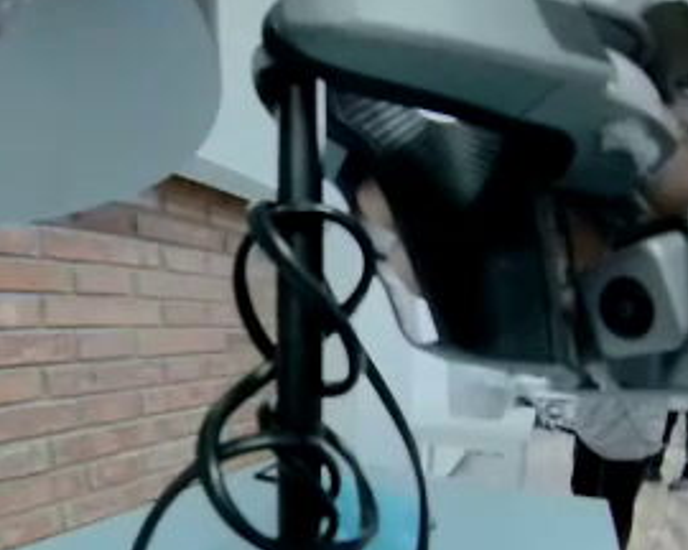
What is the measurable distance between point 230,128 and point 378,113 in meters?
0.759

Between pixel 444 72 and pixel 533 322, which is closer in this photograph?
pixel 444 72

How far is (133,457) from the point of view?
0.601m

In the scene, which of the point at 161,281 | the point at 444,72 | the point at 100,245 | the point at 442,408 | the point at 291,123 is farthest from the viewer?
the point at 442,408

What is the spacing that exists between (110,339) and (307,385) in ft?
2.179

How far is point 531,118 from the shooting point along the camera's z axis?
0.092m

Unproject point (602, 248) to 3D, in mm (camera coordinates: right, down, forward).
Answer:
(79, -12, 113)

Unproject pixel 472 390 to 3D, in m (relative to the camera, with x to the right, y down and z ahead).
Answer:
(0.539, 0.453, 1.515)

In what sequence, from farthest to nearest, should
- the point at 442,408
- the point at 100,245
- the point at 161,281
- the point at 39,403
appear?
the point at 442,408 → the point at 161,281 → the point at 100,245 → the point at 39,403

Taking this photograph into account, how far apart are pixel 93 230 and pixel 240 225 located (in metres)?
0.397

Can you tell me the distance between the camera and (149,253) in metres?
0.718

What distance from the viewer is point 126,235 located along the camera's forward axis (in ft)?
2.221

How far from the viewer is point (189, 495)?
666 mm

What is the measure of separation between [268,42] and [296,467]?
101mm

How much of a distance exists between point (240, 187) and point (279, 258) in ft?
2.652

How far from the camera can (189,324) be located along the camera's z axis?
0.784 m

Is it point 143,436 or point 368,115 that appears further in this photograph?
point 143,436

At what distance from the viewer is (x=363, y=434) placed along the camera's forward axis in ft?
3.397

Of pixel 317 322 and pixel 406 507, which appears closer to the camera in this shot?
pixel 317 322

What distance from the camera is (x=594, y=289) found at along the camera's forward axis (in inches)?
4.25

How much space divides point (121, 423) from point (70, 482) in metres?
0.144

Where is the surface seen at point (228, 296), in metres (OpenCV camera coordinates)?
(-0.275, 0.045, 0.898)

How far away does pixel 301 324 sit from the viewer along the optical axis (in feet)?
0.329
